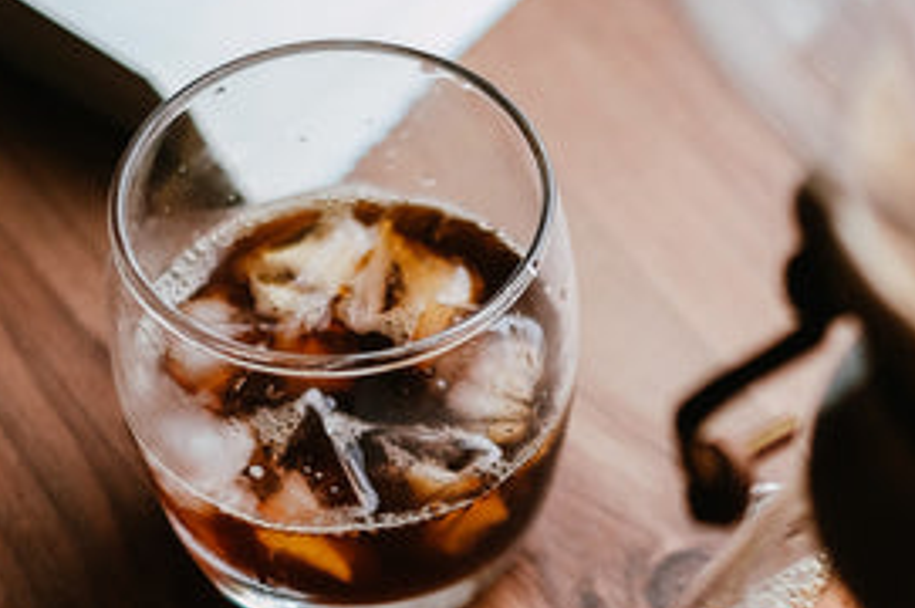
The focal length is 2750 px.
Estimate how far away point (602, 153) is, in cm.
60.3
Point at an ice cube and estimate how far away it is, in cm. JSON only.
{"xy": [359, 285], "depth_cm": 53.2}
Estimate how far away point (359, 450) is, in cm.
50.5
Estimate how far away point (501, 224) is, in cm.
54.8
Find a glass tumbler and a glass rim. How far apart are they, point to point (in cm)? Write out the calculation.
Glass tumbler: pixel (346, 332), depth ≈ 53.1 cm
Glass rim: pixel (315, 359), depth ≈ 47.8 cm
Gap in the image plane ≈ 0.5 cm
Depth gap = 53.1 − 47.8 = 5.3 cm
Total distance = √(gap in the image plane² + depth gap²) = √(0.5² + 5.3²) = 5.3 cm
